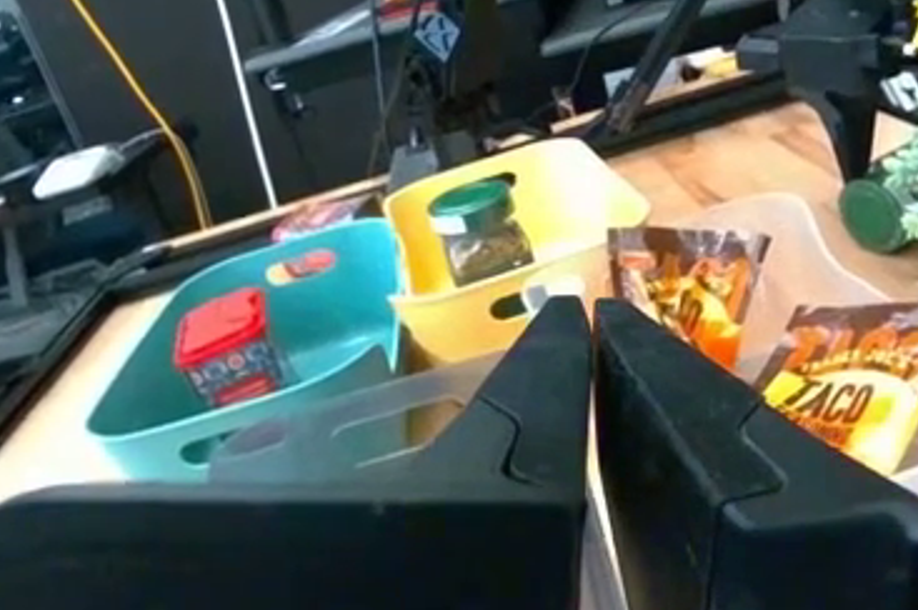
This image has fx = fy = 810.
Can you estimate how wide the green-lidded jar seen at (471,221) actually is? Tell me briefly. My estimate is 38 millimeters.
What distance separates the red lid from the camera? Tell me briefly. I'd say 421 millimeters.
